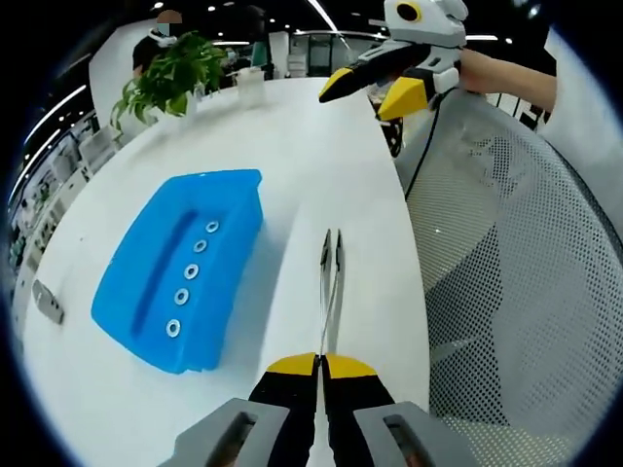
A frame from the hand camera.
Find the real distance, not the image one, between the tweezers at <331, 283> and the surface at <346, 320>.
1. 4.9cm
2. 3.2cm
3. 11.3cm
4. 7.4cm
2

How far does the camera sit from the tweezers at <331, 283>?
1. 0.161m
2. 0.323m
1

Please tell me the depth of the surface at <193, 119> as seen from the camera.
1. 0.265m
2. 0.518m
2

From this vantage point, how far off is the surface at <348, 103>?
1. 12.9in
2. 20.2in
2

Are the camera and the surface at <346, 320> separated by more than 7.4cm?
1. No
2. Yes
2

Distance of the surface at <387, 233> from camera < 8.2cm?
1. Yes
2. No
2

